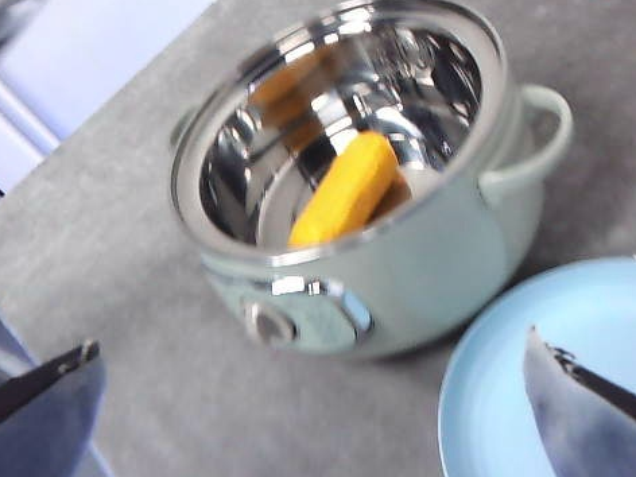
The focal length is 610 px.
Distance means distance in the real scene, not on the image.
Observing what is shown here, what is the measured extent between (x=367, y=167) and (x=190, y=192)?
124mm

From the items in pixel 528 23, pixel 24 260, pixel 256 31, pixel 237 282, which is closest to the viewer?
pixel 237 282

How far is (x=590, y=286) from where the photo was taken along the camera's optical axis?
0.38m

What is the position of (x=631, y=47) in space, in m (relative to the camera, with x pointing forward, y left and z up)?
(0.501, -0.257, 0.157)

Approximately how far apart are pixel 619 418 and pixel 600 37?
509 mm

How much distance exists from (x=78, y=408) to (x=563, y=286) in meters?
0.33

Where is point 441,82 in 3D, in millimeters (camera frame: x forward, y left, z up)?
(428, -87, 110)

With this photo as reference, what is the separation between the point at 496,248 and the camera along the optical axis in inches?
14.46

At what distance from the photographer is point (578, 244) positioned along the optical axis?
41.5 centimetres

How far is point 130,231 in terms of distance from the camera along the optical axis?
63.8cm

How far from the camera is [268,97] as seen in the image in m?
0.46

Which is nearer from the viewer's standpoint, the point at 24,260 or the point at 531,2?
the point at 531,2

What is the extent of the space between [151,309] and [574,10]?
0.47 m

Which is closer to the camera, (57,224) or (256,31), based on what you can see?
(57,224)

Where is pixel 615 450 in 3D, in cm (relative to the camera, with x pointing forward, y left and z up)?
(9.9, -4.8, -3.5)

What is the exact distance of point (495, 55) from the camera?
357mm

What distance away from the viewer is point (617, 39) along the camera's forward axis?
1.687 ft

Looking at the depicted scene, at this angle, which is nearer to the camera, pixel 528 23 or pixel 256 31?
pixel 528 23

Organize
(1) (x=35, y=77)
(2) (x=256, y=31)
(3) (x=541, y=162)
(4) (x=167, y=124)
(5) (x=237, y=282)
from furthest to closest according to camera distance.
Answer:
(1) (x=35, y=77) > (2) (x=256, y=31) > (4) (x=167, y=124) > (5) (x=237, y=282) > (3) (x=541, y=162)

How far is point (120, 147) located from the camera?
750 mm

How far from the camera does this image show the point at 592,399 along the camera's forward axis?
0.345 ft

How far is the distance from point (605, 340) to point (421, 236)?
135mm

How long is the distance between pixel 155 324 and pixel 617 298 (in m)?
0.37
